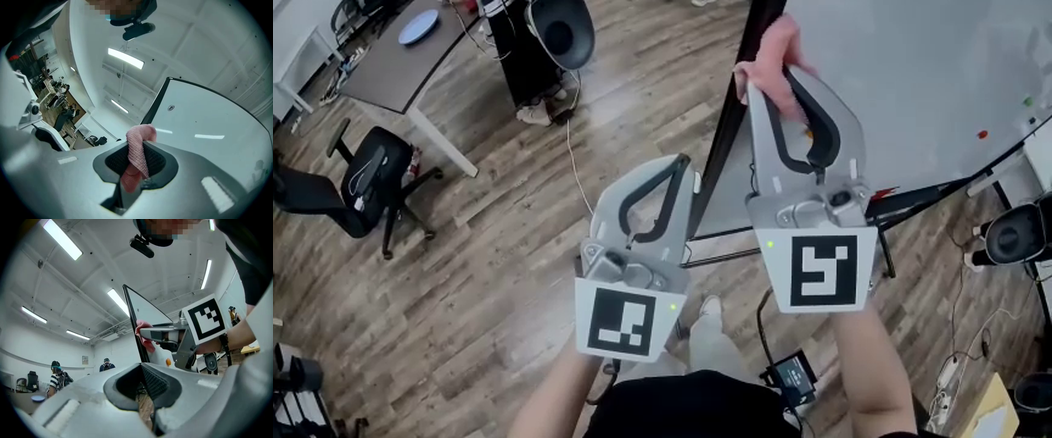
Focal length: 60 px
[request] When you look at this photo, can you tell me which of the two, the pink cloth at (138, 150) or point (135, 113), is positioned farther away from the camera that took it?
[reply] point (135, 113)
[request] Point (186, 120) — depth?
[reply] 0.5 ft
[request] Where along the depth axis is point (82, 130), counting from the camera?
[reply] 11.5 ft
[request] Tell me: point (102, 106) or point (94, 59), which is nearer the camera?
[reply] point (94, 59)
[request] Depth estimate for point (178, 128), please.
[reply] 0.4 ft
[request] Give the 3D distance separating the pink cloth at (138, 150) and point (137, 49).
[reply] 8.6 ft
